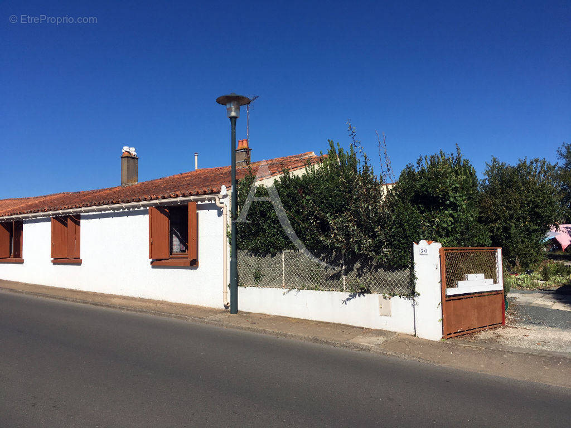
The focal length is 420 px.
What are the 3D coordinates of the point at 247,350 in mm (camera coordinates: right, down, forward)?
(-630, 2258, 6965)

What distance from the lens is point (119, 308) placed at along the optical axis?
1134cm

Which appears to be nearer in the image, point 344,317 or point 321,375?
point 321,375

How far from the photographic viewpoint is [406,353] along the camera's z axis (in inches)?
266

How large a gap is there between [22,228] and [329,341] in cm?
1708

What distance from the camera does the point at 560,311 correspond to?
1022 centimetres

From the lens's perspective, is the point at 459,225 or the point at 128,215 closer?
the point at 459,225

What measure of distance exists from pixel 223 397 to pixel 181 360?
1.78 m

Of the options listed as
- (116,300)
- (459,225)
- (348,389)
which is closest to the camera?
(348,389)

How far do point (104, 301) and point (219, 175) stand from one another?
5608 millimetres

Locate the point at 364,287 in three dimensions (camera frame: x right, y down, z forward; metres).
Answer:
(1.60, 1.48, 8.51)

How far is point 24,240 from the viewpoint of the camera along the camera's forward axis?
722 inches

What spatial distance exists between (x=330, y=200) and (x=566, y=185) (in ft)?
85.6

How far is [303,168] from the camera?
12.7 m

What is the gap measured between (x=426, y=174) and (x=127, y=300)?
930 cm

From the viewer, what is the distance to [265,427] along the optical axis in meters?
3.96

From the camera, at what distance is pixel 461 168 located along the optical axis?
33.1 ft

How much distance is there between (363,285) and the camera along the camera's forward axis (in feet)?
27.9

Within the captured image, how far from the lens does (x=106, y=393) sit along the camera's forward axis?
188 inches

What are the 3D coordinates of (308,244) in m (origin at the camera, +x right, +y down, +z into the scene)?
(0.50, 0.66, 9.18)

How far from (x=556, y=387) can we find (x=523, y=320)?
14.3ft

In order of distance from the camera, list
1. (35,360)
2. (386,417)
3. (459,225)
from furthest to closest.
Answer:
(459,225) > (35,360) > (386,417)

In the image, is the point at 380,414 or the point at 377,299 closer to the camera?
the point at 380,414
